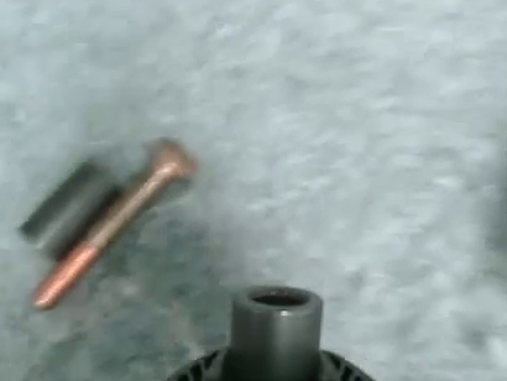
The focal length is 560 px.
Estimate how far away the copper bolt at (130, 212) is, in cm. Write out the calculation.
Real size ≈ 7.1 cm
Endpoints: (53, 305), (183, 150)
Apparent size = √((183 - 53)² + (305 - 150)²) = 202 px
Depth = focal length × real size / apparent size = 560 × 7.1 / 202 = 19.7 cm
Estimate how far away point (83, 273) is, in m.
0.197
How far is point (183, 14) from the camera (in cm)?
23.1
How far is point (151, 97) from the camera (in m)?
0.220
